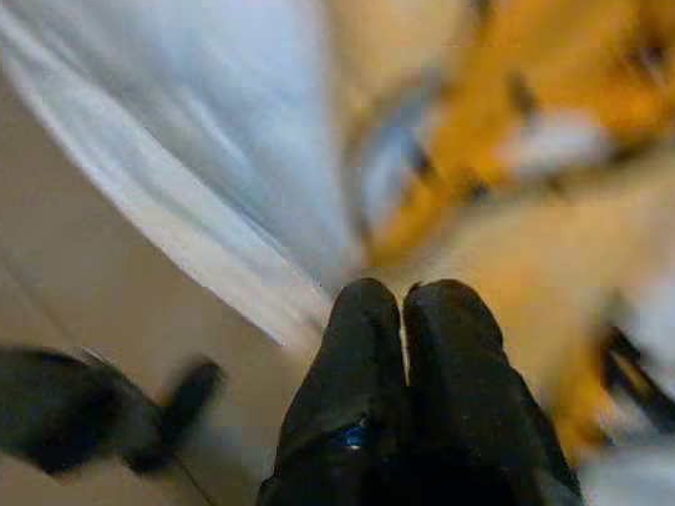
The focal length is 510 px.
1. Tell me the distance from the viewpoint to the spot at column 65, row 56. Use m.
Somewhere near 0.330 m.
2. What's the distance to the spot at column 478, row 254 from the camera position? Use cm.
Close to 14.9 cm.
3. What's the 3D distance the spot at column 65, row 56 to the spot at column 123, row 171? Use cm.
~8.6 cm
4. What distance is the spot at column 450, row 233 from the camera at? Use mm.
That's 154 mm.
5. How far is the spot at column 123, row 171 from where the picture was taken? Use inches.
12.5 in or so.
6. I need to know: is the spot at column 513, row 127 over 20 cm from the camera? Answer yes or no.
No
